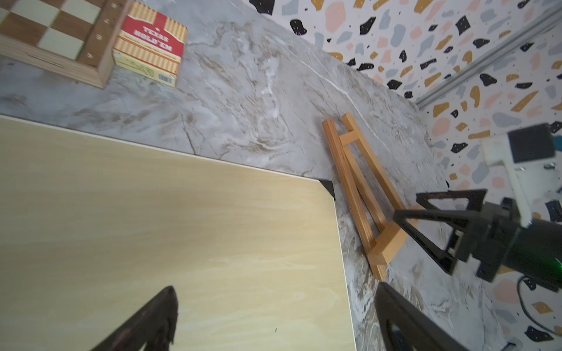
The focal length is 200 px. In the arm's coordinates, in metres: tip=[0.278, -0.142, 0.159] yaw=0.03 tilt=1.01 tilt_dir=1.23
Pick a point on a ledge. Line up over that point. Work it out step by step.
Ledge: at (387, 244)
Going straight down, the gripper lands at: (207, 287)
Gap right in the picture ~ 0.267 m
Gap up in the picture ~ 0.056 m
Picture right, in the arm's axes = (cos(yaw), sin(yaw)) = (cos(0.03), sin(0.03)) = (1.000, 0.030)
Picture up, in the arm's axes = (-sin(yaw), cos(yaw)) = (-0.030, 1.000)
Move = gap right * picture right + gap up * picture up = 0.267 * (1.000, 0.030) + 0.056 * (-0.030, 1.000) = (0.265, 0.064) m
Goal = tip + move = (0.278, -0.142) + (0.265, 0.064) = (0.543, -0.078) m
Length of the move = sqrt(0.265**2 + 0.064**2) = 0.273 m
Lined up already (within 0.02 m)? 0.273 >= 0.02, so no
